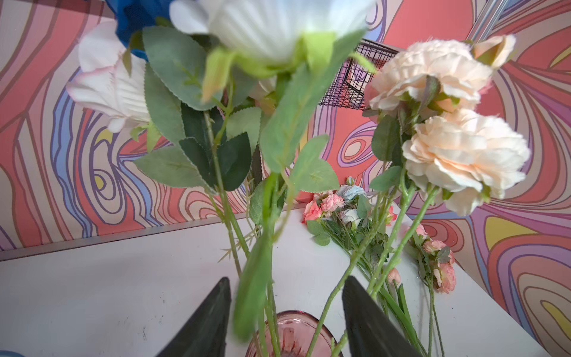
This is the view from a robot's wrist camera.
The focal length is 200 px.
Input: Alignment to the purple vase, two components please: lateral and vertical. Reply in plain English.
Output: Needs 11 mm right and 146 mm down to point at the purple vase.
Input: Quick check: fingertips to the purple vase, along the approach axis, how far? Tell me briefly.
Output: Still 67 mm.
